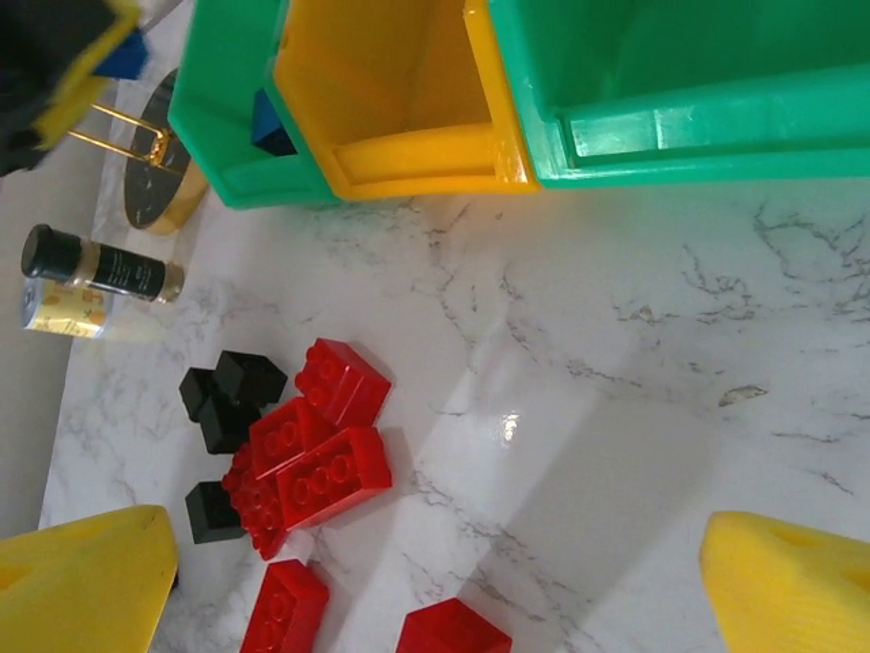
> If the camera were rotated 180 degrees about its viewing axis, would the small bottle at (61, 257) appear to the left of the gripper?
no
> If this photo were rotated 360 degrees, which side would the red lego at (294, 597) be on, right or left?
left
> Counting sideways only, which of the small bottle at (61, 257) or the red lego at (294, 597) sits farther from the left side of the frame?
the red lego
